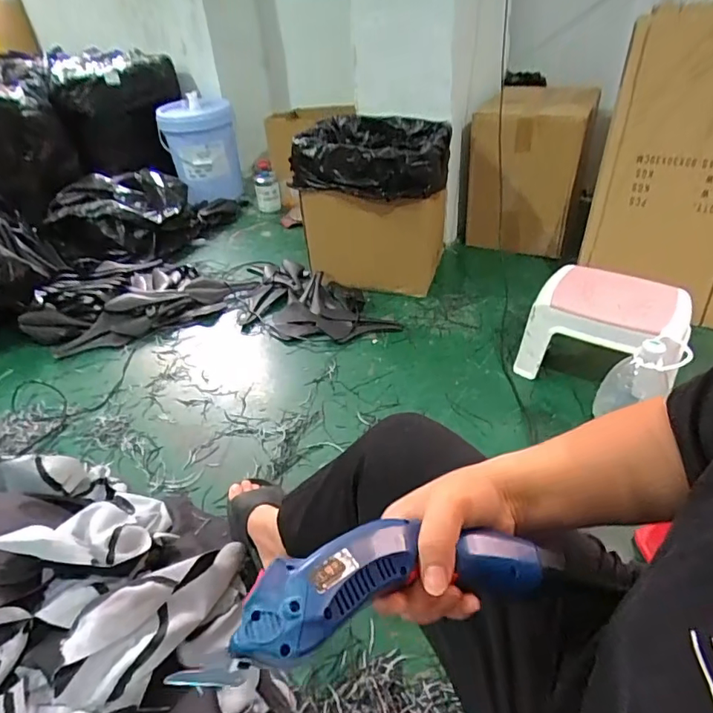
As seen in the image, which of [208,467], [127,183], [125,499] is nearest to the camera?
[125,499]

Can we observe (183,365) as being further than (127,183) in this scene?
No

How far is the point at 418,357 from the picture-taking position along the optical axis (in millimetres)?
1272

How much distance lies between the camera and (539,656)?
38.4cm

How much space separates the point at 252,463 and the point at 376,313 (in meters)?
0.577

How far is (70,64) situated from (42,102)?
0.239 metres

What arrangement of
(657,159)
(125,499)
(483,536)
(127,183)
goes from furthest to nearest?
(127,183), (657,159), (125,499), (483,536)

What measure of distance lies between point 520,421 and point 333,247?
708 mm

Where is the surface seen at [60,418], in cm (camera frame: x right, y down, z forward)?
(-68.3, 14.3, 115.6)

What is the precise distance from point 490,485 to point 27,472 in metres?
0.862

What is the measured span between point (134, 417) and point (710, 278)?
1416 mm

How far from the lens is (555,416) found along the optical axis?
1075 mm

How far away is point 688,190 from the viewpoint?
1205 millimetres

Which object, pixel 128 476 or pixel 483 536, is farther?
pixel 128 476

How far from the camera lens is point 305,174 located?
1.307 metres

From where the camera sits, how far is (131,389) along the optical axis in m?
1.220

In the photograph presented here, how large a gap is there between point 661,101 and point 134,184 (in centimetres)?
157.0

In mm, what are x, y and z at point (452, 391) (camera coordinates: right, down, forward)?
(221, 79, 1150)

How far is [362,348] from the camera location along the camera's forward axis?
1.300 metres

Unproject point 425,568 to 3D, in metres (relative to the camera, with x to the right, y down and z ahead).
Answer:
(0.042, 0.129, 0.305)

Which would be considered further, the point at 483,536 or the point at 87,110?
the point at 87,110

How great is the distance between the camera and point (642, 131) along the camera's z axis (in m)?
1.261

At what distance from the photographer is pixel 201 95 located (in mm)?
1725
